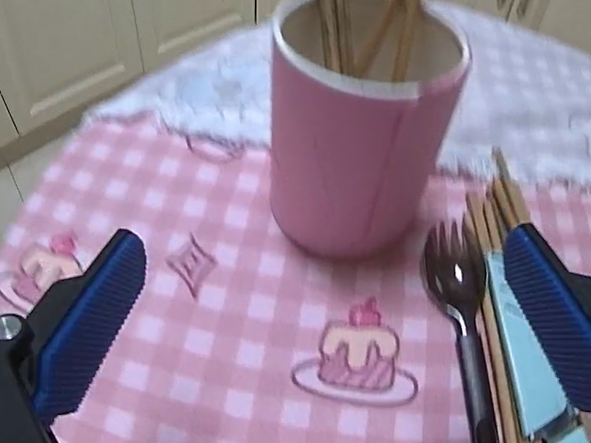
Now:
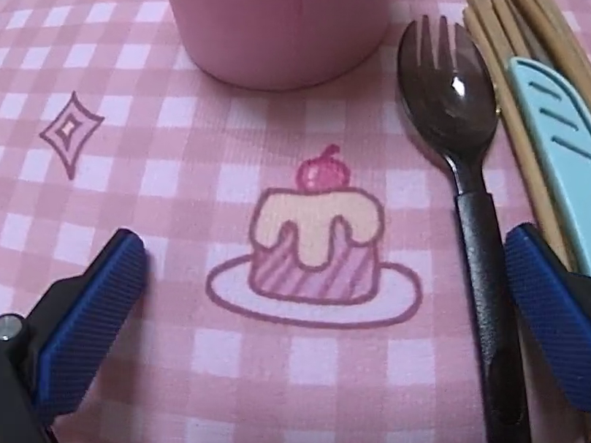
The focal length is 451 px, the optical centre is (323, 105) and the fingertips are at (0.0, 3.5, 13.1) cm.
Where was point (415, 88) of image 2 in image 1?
[432, 268]
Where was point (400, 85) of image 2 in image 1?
[421, 266]
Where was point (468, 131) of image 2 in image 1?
[459, 298]
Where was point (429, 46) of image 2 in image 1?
[445, 244]
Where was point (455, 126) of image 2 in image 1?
[452, 294]
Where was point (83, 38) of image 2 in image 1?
[195, 192]
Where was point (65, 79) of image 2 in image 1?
[184, 222]
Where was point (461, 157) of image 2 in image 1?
[463, 310]
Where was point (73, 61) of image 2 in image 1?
[189, 210]
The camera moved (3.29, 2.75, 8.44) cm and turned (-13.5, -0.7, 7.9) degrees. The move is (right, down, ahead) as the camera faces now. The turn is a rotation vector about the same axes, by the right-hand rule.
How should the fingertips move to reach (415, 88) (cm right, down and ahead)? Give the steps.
In image 1: (432, 268)
Lens distortion: too large to triangulate
Depth ≈ 13.8 cm
Right of the camera = (x − centre x) × depth / focal length = (415 − 323) × 13.8 / 451 = 2.8 cm
Down from the camera = (y − centre y) × depth / focal length = (88 − 105) × 13.8 / 451 = -0.5 cm
From the fingertips = (right, down, depth) − fingertips = (2.8, -0.5, 13.8) − (0.0, 3.5, 13.1) = (2.8, -4.0, 0.7) cm
Between the fingers? no
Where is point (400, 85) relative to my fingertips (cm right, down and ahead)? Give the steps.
In image 1: (421, 266)
Lens distortion: too large to triangulate
Depth ≈ 14.4 cm
Right of the camera = (x − centre x) × depth / focal length = (400 − 323) × 14.4 / 451 = 2.5 cm
Down from the camera = (y − centre y) × depth / focal length = (85 − 105) × 14.4 / 451 = -0.6 cm
From the fingertips = (right, down, depth) − fingertips = (2.5, -0.6, 14.4) − (0.0, 3.5, 13.1) = (2.5, -4.1, 1.3) cm
Between the fingers? no
